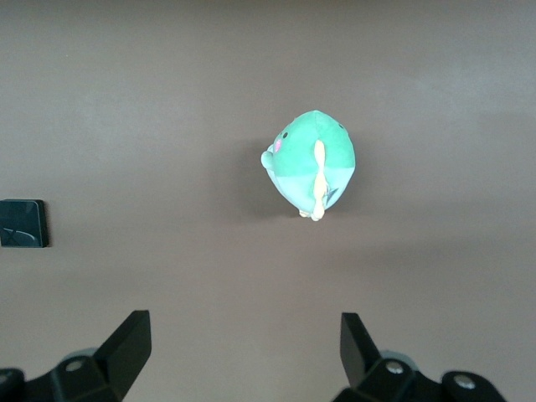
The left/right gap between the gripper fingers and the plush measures 5.6 cm right.
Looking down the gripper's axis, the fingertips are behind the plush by 22.1 cm.
